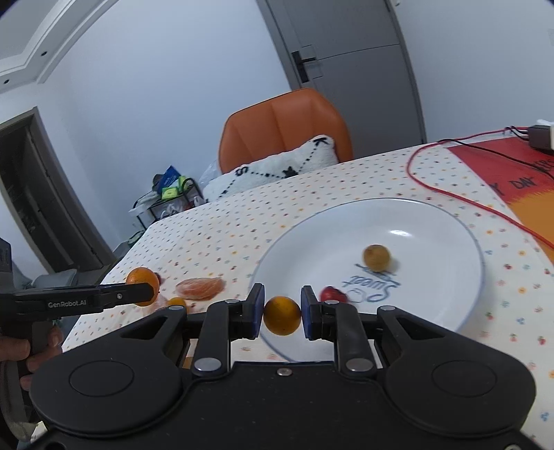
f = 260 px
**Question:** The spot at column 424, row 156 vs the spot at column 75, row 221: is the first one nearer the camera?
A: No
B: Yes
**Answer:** B

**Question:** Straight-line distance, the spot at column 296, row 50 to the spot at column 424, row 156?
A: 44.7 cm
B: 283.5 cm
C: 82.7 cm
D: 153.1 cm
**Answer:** D

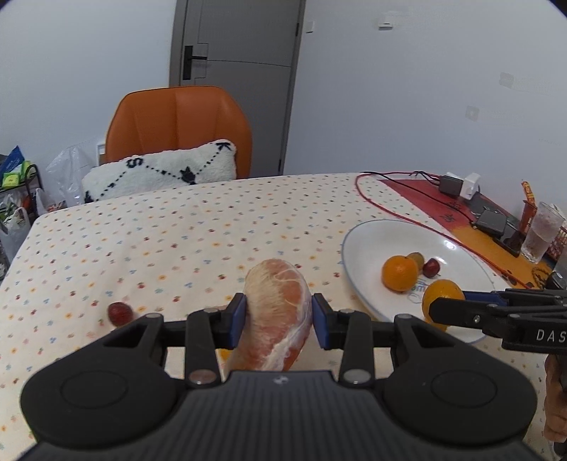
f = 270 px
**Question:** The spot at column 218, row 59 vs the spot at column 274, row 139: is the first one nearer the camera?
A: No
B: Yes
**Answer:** B

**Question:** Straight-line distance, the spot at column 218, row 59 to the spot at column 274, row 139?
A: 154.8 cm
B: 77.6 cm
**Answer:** B

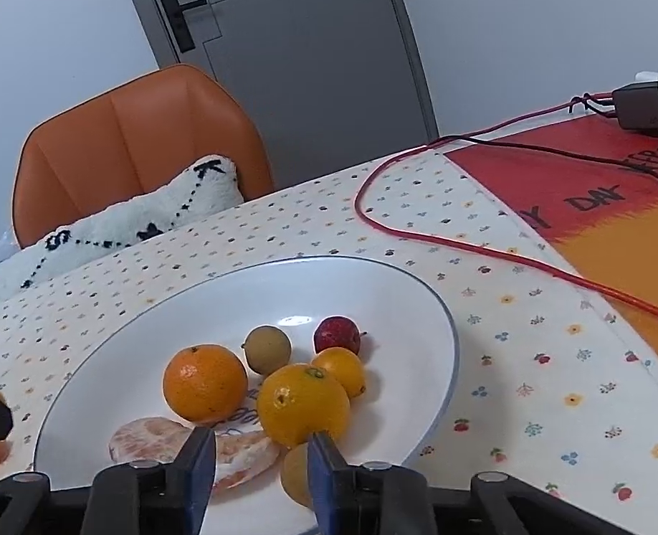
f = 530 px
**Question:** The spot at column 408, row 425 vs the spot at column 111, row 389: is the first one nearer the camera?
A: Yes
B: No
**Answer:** A

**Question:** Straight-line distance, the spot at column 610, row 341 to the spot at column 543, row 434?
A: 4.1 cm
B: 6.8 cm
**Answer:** B

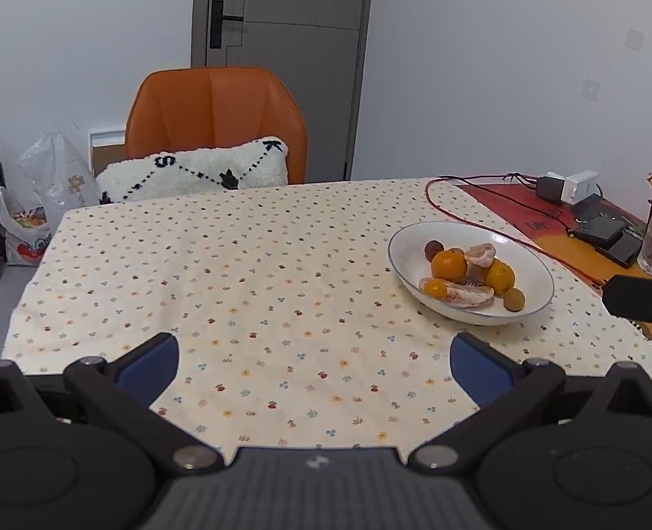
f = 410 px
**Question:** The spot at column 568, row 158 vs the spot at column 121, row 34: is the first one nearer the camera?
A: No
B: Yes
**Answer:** B

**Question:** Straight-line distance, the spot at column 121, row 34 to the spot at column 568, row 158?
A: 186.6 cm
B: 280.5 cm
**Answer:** A

